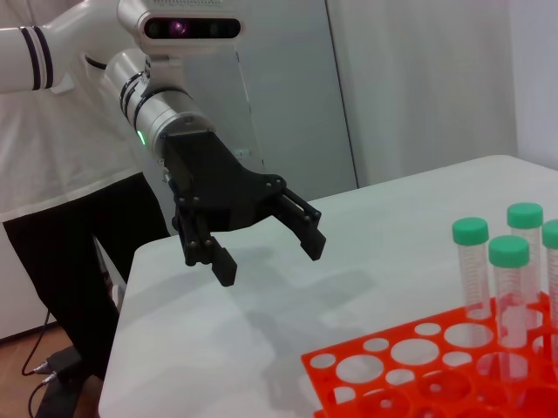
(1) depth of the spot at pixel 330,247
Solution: Approx. 669 mm.
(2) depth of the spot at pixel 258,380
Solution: Approx. 443 mm.
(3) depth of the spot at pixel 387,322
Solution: Approx. 491 mm.
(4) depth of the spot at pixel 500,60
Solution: Approx. 914 mm.
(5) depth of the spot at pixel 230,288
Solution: Approx. 612 mm.
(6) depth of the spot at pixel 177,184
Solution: Approx. 475 mm.
